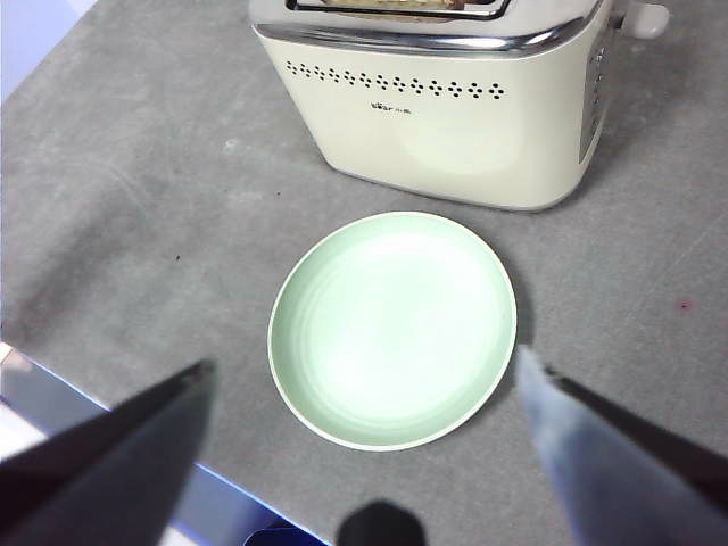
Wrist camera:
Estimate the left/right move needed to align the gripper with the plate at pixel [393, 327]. 0.7in right
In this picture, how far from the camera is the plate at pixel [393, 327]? roughly 16.6in
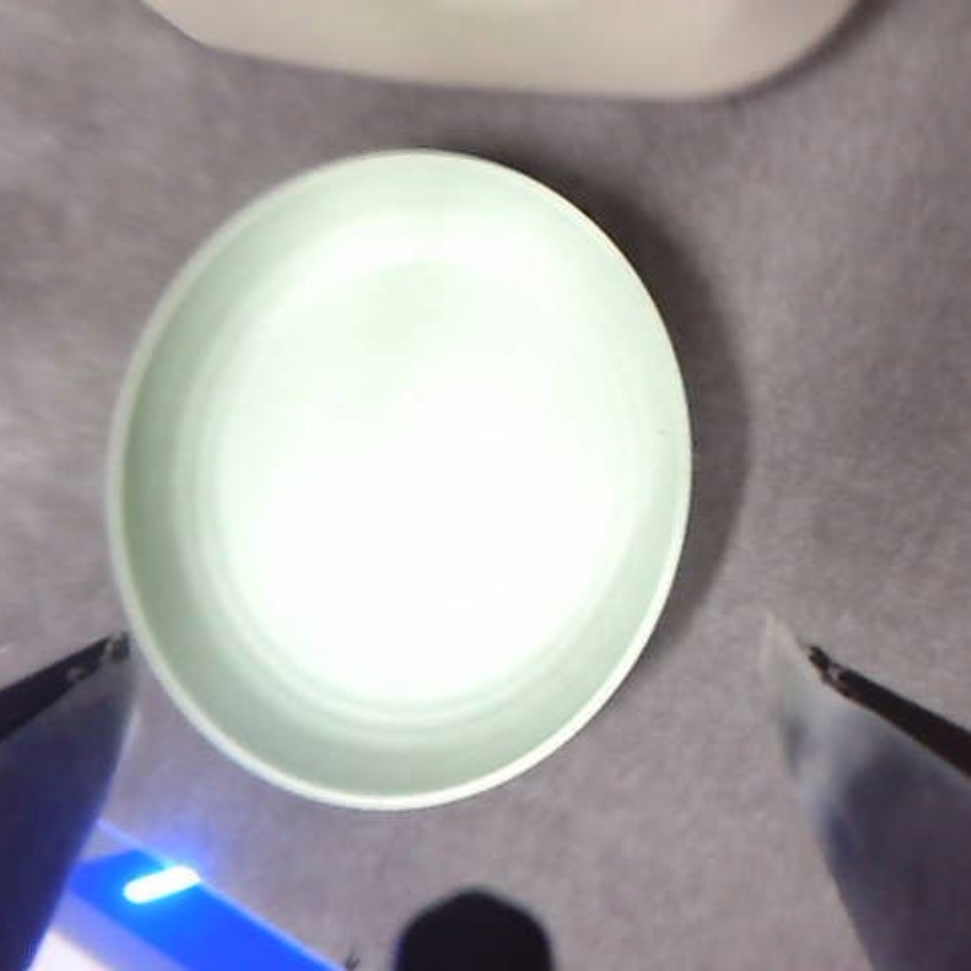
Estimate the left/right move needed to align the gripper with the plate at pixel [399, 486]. 0.8in left
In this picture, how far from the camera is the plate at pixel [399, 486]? roughly 11.8in
